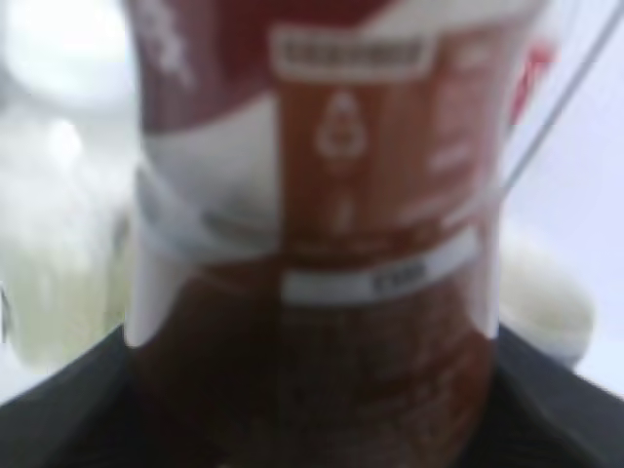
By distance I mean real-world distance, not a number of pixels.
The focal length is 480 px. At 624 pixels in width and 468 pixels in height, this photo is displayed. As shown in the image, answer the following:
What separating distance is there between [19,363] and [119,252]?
7.9 centimetres

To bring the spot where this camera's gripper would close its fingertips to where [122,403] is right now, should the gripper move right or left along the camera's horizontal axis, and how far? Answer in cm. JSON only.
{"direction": "left", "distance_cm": 2.7}

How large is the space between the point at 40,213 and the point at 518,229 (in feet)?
1.08

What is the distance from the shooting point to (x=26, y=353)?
19.5cm

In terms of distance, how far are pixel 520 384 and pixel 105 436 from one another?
6.0 cm

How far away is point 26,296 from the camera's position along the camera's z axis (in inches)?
6.86

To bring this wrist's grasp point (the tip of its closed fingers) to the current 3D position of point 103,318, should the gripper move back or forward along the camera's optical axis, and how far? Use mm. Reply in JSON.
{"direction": "forward", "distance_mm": 68}

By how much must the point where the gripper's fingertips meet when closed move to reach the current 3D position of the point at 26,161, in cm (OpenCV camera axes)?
(-8.7, -4.2, 2.6)

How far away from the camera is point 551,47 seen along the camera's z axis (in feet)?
0.93

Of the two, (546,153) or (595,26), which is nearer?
(595,26)

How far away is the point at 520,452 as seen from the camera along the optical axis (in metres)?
0.07

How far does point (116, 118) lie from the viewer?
6.03 inches

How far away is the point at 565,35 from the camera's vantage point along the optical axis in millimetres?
305

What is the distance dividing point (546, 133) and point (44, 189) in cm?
31.1

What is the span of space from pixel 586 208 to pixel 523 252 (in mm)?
121

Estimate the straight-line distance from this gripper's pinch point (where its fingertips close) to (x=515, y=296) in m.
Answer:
0.18

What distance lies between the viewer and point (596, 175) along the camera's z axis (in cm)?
33.0

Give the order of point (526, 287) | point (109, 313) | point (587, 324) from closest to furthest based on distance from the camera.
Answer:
point (109, 313) → point (587, 324) → point (526, 287)

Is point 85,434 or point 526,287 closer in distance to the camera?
point 85,434

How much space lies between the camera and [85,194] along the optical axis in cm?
15.3

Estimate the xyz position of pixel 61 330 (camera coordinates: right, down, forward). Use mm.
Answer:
(-97, 43, 185)

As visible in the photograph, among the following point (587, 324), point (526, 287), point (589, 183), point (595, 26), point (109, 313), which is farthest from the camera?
point (589, 183)

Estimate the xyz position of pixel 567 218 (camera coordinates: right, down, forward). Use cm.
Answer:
(18.4, 0.2, 35.0)

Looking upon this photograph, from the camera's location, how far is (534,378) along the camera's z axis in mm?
77

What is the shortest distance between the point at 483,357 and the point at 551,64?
0.956 feet

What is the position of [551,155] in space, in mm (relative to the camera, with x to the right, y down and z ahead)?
(167, -43, 339)
